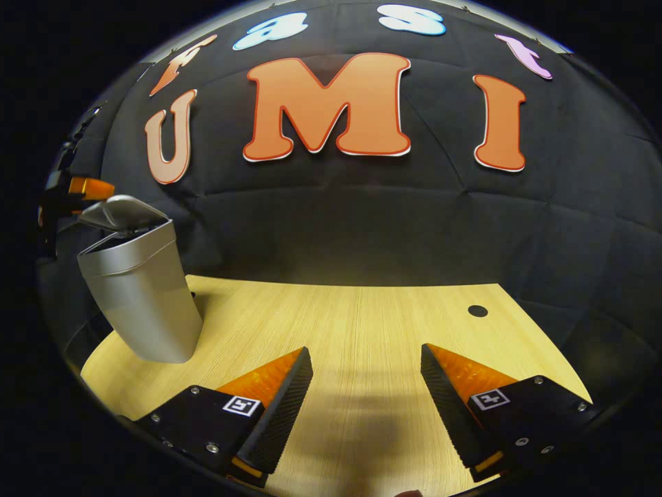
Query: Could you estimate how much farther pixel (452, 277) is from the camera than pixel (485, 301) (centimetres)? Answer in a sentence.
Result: My estimate is 7.5 cm.
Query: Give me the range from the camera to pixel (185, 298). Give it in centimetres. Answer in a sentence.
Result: I'd estimate 37.1 cm.
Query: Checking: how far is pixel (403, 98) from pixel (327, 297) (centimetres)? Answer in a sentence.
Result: They're about 54.6 cm apart.
